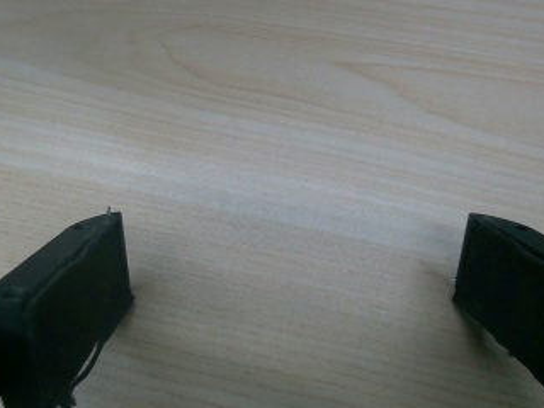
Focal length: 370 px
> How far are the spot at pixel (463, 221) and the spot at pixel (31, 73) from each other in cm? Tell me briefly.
About 15.8 cm.
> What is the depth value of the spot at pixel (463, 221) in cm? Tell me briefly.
About 11.0 cm from the camera.
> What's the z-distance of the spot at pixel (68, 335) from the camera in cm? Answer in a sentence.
The depth is 6.2 cm.
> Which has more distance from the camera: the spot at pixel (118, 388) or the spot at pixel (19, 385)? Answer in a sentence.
The spot at pixel (118, 388) is deeper.
